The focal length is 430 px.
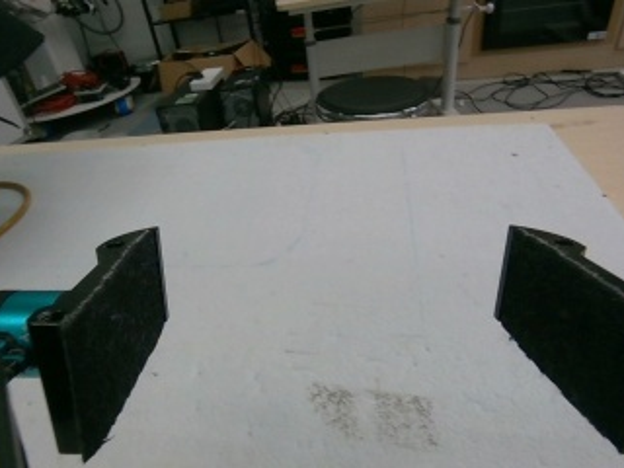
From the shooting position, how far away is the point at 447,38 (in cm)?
175.8

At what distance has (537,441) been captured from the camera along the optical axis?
162 millimetres

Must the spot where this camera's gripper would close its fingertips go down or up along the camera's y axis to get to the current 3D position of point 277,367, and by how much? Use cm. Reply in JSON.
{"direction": "down", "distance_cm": 5.6}

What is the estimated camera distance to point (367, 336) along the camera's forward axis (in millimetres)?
209

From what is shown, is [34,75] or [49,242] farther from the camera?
[34,75]

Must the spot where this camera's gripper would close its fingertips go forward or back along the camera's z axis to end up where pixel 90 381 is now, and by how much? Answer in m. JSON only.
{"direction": "back", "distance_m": 0.045}

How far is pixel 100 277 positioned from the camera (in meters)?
0.07

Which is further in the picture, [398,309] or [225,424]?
[398,309]

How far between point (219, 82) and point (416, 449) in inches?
69.21

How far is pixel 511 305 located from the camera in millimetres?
102

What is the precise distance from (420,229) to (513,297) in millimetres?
177

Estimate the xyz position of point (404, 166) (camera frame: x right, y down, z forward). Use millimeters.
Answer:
(74, -54, 347)

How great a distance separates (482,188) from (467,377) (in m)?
0.16

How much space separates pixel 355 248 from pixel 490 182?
0.399 ft

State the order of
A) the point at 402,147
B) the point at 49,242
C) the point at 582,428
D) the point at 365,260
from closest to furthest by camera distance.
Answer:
the point at 582,428, the point at 365,260, the point at 49,242, the point at 402,147

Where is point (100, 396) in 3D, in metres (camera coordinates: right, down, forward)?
(-0.036, 0.028, 0.070)

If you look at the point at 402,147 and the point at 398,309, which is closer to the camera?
the point at 398,309

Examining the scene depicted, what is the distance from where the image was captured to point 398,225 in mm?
282

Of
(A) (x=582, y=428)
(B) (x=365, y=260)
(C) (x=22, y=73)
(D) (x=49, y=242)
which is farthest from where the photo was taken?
(C) (x=22, y=73)

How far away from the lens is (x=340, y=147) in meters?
0.39

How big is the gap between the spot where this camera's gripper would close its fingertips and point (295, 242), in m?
0.17

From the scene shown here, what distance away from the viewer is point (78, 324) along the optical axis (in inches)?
2.55

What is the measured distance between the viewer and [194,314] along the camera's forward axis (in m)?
0.23

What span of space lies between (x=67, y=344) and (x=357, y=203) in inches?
10.22

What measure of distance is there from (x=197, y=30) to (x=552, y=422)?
11.132 feet

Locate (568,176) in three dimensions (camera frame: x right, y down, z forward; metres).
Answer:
(0.182, -0.041, 0.312)

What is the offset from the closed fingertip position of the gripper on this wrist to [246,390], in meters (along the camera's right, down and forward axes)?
(-0.031, 0.064, 0.077)
